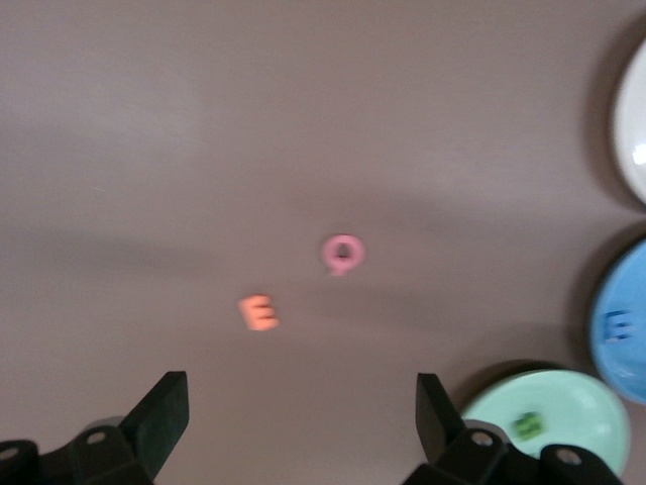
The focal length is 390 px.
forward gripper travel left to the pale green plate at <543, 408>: 24.8 cm
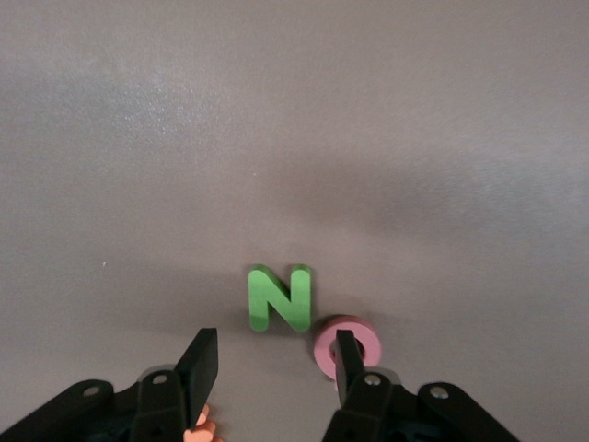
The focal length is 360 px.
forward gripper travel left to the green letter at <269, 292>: 1.0 cm
